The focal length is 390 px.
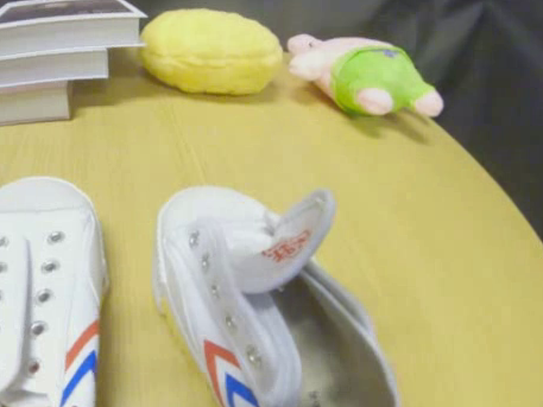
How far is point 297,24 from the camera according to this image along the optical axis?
30.73 inches

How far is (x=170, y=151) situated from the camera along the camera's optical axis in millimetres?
335

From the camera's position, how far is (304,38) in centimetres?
61.7

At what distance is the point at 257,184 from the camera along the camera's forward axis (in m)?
0.322

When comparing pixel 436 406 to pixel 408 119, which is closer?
pixel 436 406

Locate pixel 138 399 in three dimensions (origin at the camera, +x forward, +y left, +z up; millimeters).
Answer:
(149, 56, -102)

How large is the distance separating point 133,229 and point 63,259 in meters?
0.084

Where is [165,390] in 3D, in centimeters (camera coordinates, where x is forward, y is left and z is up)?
(15.7, 4.5, -10.0)

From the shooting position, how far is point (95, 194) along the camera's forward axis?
0.864 ft

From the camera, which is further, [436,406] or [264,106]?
[264,106]

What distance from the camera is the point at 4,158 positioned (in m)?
0.278

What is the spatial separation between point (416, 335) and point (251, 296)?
152 mm

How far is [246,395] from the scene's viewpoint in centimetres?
12.8

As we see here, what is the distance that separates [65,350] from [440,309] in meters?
0.253

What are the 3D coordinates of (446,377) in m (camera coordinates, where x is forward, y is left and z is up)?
(0.214, -0.126, -0.114)

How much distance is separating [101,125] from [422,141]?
1.371ft

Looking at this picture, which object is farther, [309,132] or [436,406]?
[309,132]

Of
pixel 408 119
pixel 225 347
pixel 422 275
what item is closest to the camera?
pixel 225 347

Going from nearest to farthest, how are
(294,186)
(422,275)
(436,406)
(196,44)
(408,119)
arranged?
(436,406)
(422,275)
(294,186)
(196,44)
(408,119)

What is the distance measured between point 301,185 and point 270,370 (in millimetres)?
233

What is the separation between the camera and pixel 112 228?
238mm

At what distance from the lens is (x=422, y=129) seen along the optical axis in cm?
56.6

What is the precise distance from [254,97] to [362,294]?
1.059 ft
